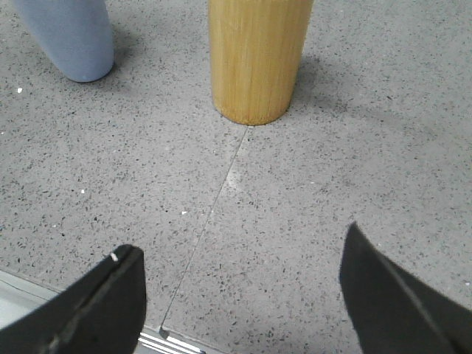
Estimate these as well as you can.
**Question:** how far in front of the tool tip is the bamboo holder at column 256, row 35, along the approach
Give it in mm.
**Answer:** 184

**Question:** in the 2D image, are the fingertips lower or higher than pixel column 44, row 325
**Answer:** higher

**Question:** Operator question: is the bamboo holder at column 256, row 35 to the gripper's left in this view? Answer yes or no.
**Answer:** no

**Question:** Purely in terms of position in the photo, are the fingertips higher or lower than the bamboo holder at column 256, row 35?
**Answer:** lower

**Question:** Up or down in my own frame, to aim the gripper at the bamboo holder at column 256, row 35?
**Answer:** up

